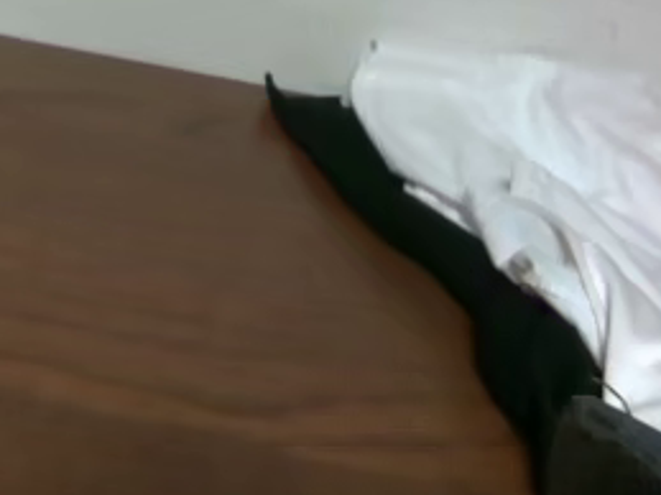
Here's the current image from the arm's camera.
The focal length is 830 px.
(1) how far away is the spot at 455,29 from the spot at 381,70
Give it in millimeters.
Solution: 66 mm
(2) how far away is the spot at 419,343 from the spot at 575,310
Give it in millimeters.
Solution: 70 mm
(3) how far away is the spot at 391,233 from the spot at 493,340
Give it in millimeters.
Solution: 94 mm
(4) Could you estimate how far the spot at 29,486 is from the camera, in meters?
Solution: 0.284 m
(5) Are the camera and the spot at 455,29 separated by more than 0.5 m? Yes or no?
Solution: yes
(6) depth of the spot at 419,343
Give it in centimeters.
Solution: 42.0 cm
